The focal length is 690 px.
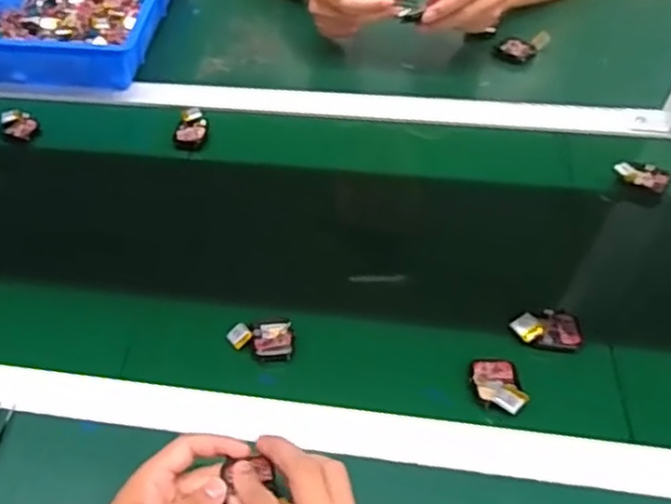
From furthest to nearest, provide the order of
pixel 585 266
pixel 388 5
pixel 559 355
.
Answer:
pixel 585 266
pixel 388 5
pixel 559 355

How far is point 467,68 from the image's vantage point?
3.104 ft

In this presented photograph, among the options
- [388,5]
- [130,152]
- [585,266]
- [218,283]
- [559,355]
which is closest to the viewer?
[559,355]

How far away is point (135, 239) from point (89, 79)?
19.6cm

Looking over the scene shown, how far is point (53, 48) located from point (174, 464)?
58.4 centimetres

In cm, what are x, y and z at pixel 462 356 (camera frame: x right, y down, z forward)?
(10.0, 8.8, 59.6)

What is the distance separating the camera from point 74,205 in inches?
30.79

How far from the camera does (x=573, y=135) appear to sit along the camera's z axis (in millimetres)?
879

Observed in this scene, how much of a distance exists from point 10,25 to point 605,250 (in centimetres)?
79.7

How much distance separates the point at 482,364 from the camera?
1.948 feet

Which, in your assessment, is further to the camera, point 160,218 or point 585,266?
point 585,266

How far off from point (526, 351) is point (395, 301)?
581 mm

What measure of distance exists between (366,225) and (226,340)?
61.1 cm

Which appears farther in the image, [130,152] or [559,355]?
[130,152]

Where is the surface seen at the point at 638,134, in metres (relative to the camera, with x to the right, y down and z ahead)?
(0.315, -0.122, 0.840)

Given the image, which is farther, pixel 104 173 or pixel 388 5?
pixel 388 5

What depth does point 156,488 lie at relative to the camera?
0.43 metres

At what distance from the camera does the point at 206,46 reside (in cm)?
92.3

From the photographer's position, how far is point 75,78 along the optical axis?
2.641ft

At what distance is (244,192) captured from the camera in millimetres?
1090

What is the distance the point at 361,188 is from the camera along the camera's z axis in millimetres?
1151

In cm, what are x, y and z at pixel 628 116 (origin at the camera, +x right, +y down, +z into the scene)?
(30.7, -14.2, 84.5)

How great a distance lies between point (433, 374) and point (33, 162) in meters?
0.51
